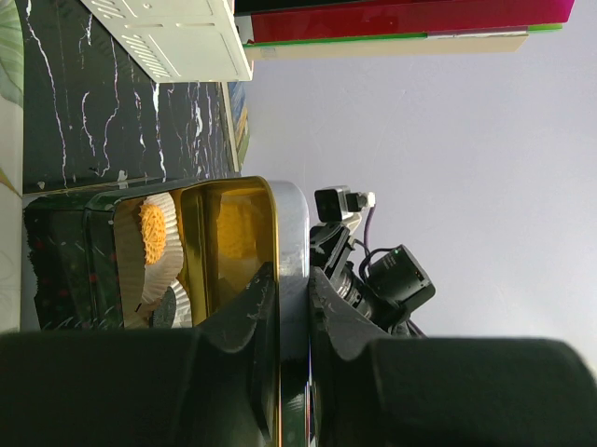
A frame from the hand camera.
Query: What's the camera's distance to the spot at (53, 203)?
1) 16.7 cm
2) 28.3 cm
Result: 1) 16.7 cm
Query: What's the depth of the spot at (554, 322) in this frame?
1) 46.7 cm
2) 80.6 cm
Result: 2) 80.6 cm
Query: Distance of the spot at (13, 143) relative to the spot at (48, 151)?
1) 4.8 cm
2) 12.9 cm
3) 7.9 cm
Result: 1) 4.8 cm
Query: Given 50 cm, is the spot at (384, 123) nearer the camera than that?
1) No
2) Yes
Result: 1) No
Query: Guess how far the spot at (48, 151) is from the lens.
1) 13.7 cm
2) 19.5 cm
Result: 2) 19.5 cm
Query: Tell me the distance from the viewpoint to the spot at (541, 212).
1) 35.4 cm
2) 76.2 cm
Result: 2) 76.2 cm
